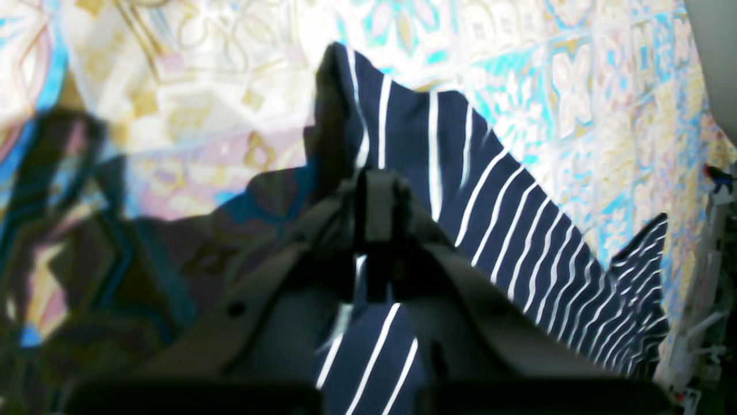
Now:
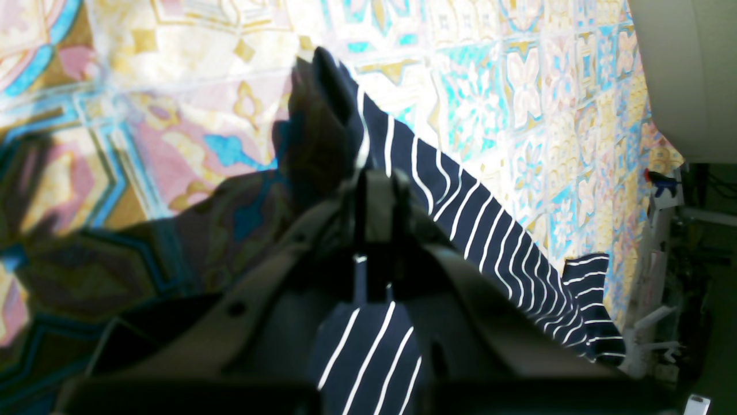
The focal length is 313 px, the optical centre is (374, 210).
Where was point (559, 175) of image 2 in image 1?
[611, 182]
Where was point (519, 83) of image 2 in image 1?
[566, 87]
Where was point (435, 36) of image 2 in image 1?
[468, 49]
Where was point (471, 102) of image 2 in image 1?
[510, 118]
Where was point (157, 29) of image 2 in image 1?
[157, 89]
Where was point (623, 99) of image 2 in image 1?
[683, 90]
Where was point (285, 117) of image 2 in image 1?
[302, 163]
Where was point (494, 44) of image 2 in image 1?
[538, 47]
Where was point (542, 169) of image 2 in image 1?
[591, 178]
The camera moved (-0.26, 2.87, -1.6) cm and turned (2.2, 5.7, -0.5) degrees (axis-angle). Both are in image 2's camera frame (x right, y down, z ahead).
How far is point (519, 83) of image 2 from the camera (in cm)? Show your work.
Match in image 1: (566, 87)
Lens distortion: small
Without the rotation = (566, 87) rotated by (-2.2, -5.7, 0.5) degrees = (524, 108)
Parallax in y = 108 - 83 = 25 px
Pixels from centre = 108 - 210 = -102 px
Depth = (focal length * move down - pixels from centre * move ahead) / parallax = (313 * 2.87 - (-102) * (-1.6)) / 25 = (898.31 - 163.2) / 25 = 735.11 / 25 = 29.4 cm
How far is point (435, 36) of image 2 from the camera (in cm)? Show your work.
Match in image 1: (468, 49)
Lens distortion: small
Without the rotation = (468, 49) rotated by (-2.2, -5.7, 0.5) degrees = (435, 68)
Parallax in y = 68 - 36 = 32 px
Pixels from centre = 68 - 210 = -142 px
Depth = (focal length * move down - pixels from centre * move ahead) / parallax = (313 * 2.87 - (-142) * (-1.6)) / 32 = (898.31 - 227.2) / 32 = 671.11 / 32 = 21.0 cm
